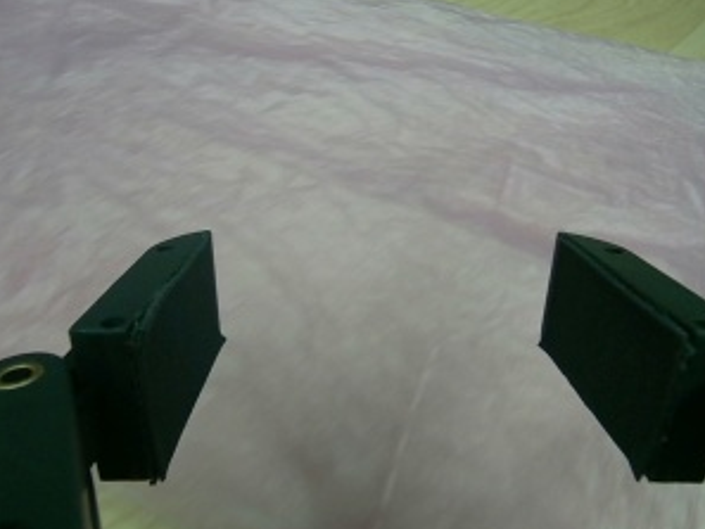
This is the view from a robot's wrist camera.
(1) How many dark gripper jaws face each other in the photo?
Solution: There are two dark gripper jaws facing each other.
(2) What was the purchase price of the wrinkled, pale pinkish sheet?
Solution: The photo cannot show its price.
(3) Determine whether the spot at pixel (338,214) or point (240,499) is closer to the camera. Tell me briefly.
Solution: That would be point (240,499).
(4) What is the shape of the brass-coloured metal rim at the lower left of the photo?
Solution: A round ring
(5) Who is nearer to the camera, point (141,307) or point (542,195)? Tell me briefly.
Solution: Point (141,307), by the look of it.
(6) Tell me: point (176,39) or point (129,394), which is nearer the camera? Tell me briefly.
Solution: The closer one is point (129,394).
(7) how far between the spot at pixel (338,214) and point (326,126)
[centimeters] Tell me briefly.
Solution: Straight line: 4.0 centimetres.
